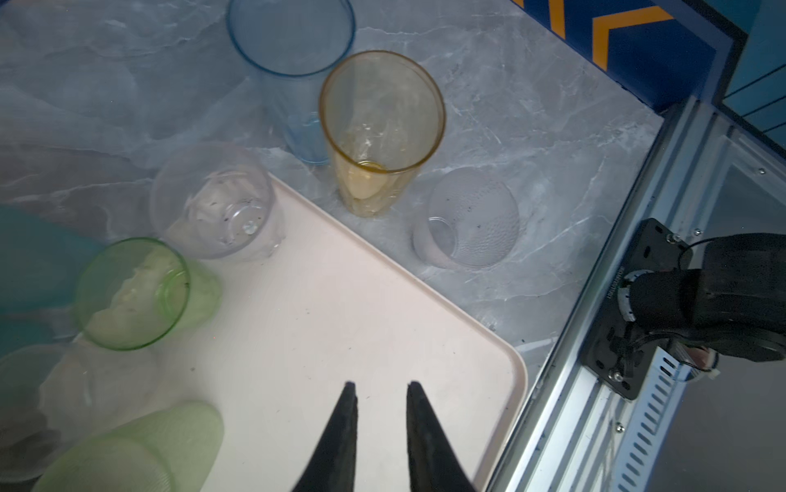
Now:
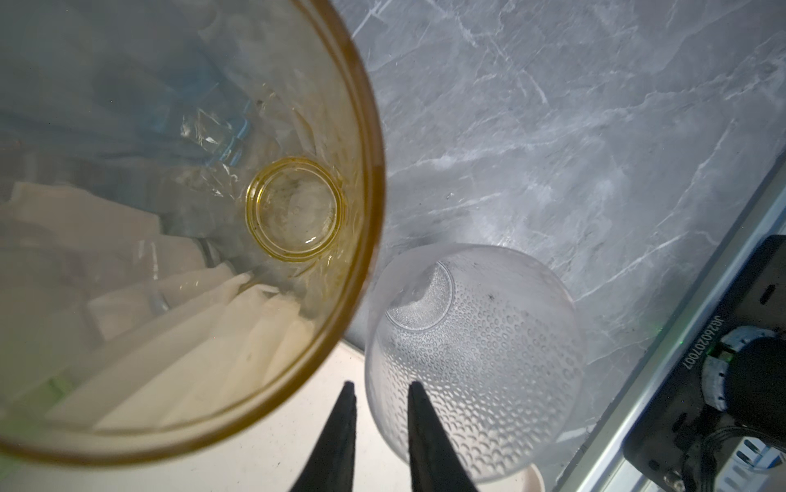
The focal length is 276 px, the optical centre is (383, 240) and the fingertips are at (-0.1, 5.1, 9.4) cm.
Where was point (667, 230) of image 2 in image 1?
[580, 213]
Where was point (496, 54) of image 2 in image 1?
[472, 119]
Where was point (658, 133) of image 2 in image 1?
[564, 161]
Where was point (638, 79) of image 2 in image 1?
[548, 134]
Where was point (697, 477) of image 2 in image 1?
[627, 367]
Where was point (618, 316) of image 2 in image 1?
[560, 263]
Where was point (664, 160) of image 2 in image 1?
[570, 175]
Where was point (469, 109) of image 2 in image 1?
[460, 144]
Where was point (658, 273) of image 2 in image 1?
[580, 238]
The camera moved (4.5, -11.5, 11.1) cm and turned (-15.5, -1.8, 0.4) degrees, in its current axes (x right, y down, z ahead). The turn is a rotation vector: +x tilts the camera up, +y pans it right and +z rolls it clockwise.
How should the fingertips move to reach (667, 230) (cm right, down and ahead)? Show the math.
In image 1: (580, 213)
Lens distortion: small
Corrected for the turn = (580, 213) rotated by (15.5, 1.8, -0.4) degrees = (607, 130)
Disparity in y = 130 - 230 = -100 px
Pixels from centre = 130 - 240 = -110 px
Depth = (focal length · move down - pixels from centre · move ahead) / disparity = (276 · (-11.5) - (-110) · 11.1) / (-100) = (-3174 - (-1221)) / (-100) = -1953 / (-100) = 19.5 cm
Right of the camera = (x - centre x) · depth / focal length = (667 - 383) · 19.5 / 276 = 20.1 cm
Down from the camera = (y - centre y) · depth / focal length = (230 - 240) · 19.5 / 276 = -0.7 cm
From the fingertips = (right, down, depth) - fingertips = (20.1, -0.7, 19.5) - (-0.1, 5.1, 9.4) = (20.2, -5.8, 10.1) cm
Between the fingers? no
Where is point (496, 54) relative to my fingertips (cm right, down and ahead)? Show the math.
In image 1: (472, 119)
Lens distortion: small, but non-square pixels can throw off triangulation
Depth ≈ 18.3 cm
Right of the camera ≈ 7.5 cm
Down from the camera ≈ -11.5 cm
From the fingertips = (right, down, depth) - fingertips = (7.5, -11.5, 18.3) - (-0.1, 5.1, 9.4) = (7.6, -16.6, 8.9) cm
Between the fingers? no
